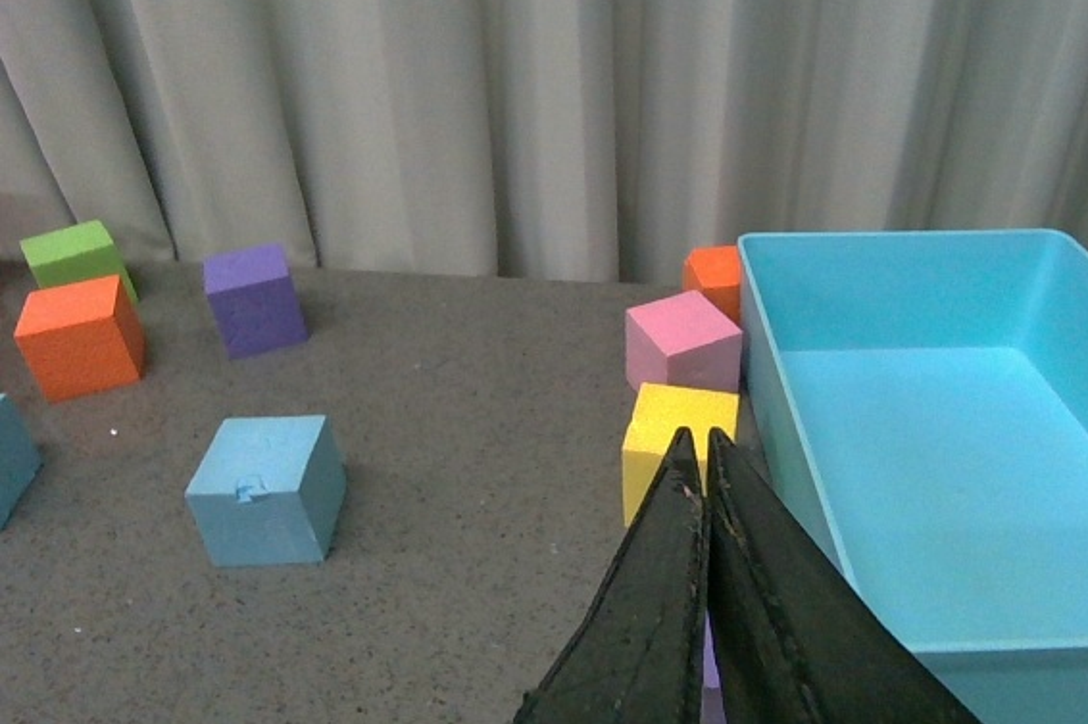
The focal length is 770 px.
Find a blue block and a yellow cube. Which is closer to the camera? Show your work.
Blue block: pixel (266, 488), depth ≈ 39.2 cm
Yellow cube: pixel (664, 410), depth ≈ 43.7 cm
Comparison: 39.2 < 43.7
Closer: blue block
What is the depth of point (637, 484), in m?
0.42
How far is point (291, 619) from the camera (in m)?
0.39
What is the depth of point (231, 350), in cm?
58.2
